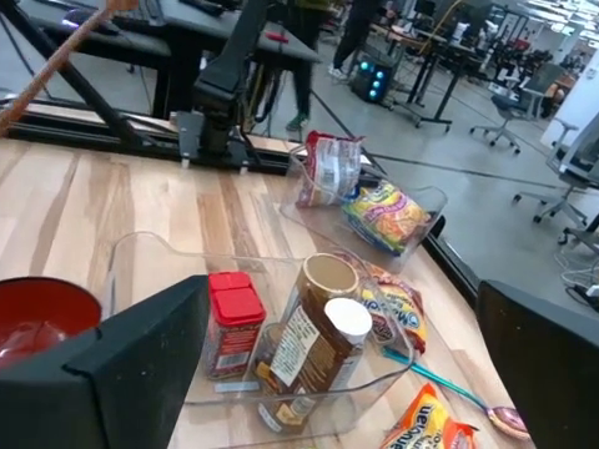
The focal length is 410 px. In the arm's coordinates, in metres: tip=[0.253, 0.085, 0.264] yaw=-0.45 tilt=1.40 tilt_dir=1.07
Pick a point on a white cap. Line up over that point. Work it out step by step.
White cap: at (346, 311)
Where the gripper would land: below the picture
Offset right in the picture ≈ 0.072 m
Offset up in the picture ≈ 0.195 m
Picture right, in the arm's axes = (cos(yaw), sin(yaw)) = (cos(-0.45), sin(-0.45)) = (0.900, -0.435)
Picture up, in the arm's axes = (-sin(yaw), cos(yaw)) = (0.435, 0.900)
Move = offset right × picture right + offset up × picture up = 0.072 × (0.900, -0.435) + 0.195 × (0.435, 0.900) = (0.150, 0.144) m
Goal = tip + move = (0.253, 0.085) + (0.150, 0.144) = (0.403, 0.229) m
Distance to move = √(0.150² + 0.144²) = 0.208 m
Lined up already (within 0.02 m)? 0.208 ≥ 0.02, so no
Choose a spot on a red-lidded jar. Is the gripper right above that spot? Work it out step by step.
Red-lidded jar: at (237, 307)
Where the gripper would land: below the picture
Offset right in the picture ≈ -0.024 m
Offset up in the picture ≈ 0.194 m
Picture right, in the arm's axes = (cos(yaw), sin(yaw)) = (cos(-0.45), sin(-0.45)) = (0.900, -0.435)
Picture up, in the arm's axes = (-sin(yaw), cos(yaw)) = (0.435, 0.900)
Move = offset right × picture right + offset up × picture up = -0.024 × (0.900, -0.435) + 0.194 × (0.435, 0.900) = (0.063, 0.185) m
Goal = tip + move = (0.253, 0.085) + (0.063, 0.185) = (0.316, 0.270) m
Distance to move = √(0.063² + 0.185²) = 0.195 m
Lined up (within 0.02 m)? 0.195 ≥ 0.02, so no
